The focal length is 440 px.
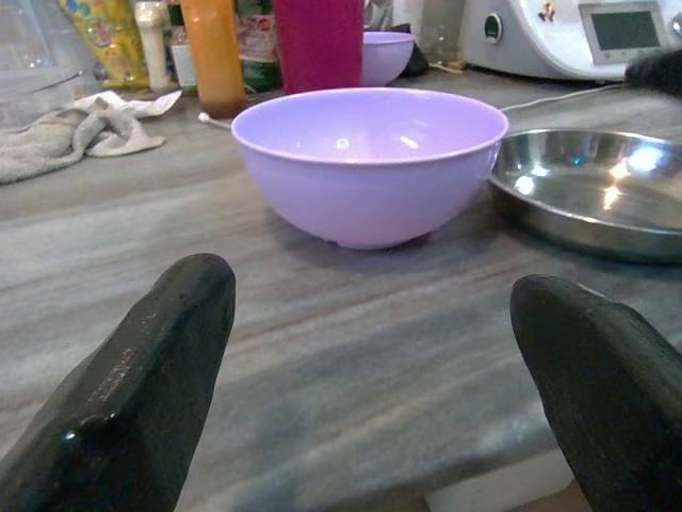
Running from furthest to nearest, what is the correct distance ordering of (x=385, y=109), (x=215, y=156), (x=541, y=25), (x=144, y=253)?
1. (x=541, y=25)
2. (x=215, y=156)
3. (x=385, y=109)
4. (x=144, y=253)

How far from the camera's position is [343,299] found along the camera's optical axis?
19.7 cm

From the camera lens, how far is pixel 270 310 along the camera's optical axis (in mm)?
190

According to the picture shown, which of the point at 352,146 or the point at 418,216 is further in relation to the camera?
the point at 352,146

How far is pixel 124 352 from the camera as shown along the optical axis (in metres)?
0.062

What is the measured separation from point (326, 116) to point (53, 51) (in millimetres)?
500

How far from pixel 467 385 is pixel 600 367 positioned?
88 mm

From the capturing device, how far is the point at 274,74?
567 mm

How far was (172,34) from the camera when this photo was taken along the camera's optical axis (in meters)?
0.535

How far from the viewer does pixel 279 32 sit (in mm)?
431

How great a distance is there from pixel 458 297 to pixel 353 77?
13.26 inches

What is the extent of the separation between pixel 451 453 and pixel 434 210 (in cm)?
10.3

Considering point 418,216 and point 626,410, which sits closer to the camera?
point 626,410

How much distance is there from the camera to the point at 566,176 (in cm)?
28.6

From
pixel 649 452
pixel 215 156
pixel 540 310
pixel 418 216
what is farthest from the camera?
pixel 215 156

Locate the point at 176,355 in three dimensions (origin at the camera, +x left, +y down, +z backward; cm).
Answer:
(2.6, 1.6, -6.7)

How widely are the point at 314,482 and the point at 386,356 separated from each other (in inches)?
2.16

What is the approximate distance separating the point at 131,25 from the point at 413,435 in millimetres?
627

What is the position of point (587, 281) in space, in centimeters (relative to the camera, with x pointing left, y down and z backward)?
(-11.5, 1.2, -20.4)

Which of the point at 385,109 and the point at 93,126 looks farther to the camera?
the point at 93,126

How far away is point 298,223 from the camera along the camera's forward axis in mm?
221

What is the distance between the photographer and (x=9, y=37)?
524 millimetres

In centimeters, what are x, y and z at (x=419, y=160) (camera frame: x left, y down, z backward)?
(-2.9, -3.7, -17.0)
